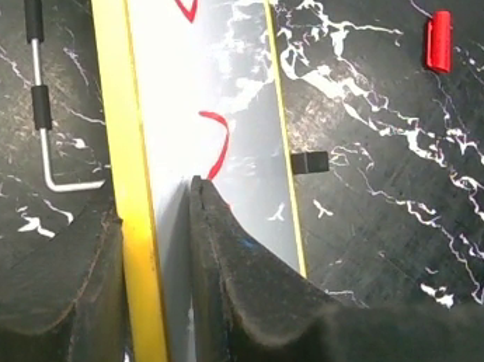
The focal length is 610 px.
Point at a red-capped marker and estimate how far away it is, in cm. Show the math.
Position in the image: (439, 21)
Endpoints: (438, 11), (438, 72)
Apparent size = 72 - 11 = 61 px
Actual size: about 4.2 cm
Depth = focal length * actual size / apparent size = 610 * 4.2 / 61 = 42.0 cm
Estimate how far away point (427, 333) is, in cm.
3.6
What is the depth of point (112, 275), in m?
0.103
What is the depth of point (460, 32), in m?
0.426
